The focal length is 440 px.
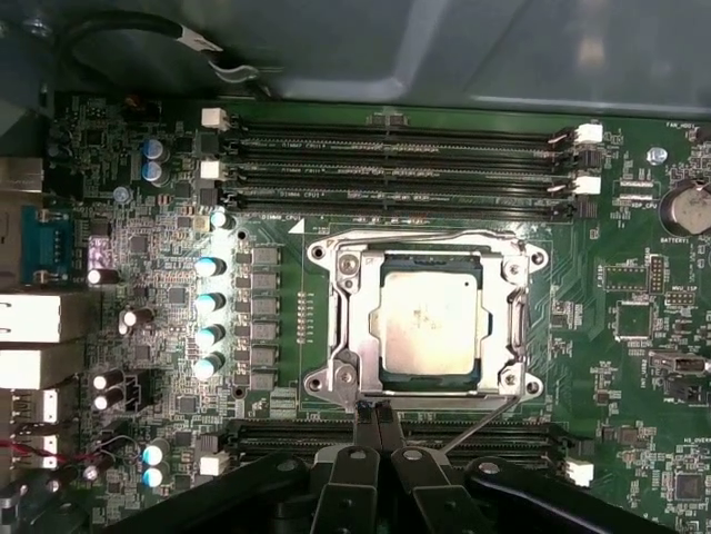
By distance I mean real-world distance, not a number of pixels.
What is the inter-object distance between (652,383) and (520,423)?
6.3cm

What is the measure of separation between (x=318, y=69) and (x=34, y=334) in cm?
14.2

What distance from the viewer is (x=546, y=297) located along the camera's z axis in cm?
19.3

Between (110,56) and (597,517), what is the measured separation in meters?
0.19

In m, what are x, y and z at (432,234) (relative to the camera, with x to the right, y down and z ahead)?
(0.034, -0.018, 0.189)

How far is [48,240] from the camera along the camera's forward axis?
6.87 inches

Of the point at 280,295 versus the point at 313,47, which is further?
the point at 280,295

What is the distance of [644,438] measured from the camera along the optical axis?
19.7 cm

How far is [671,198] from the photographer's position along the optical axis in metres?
0.19

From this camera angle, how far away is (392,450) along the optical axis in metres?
0.12

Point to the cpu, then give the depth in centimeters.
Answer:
(430, 324), 18.4 centimeters

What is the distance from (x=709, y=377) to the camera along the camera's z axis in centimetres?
19.7

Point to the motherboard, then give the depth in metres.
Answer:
[167, 179], 0.185 metres

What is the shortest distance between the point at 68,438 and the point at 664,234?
0.890 feet

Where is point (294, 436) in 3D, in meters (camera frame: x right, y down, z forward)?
(-0.025, 0.069, 0.187)

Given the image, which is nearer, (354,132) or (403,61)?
(403,61)

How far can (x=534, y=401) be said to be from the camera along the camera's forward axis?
0.20 metres

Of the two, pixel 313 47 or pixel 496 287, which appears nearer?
pixel 313 47

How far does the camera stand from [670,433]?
0.20m
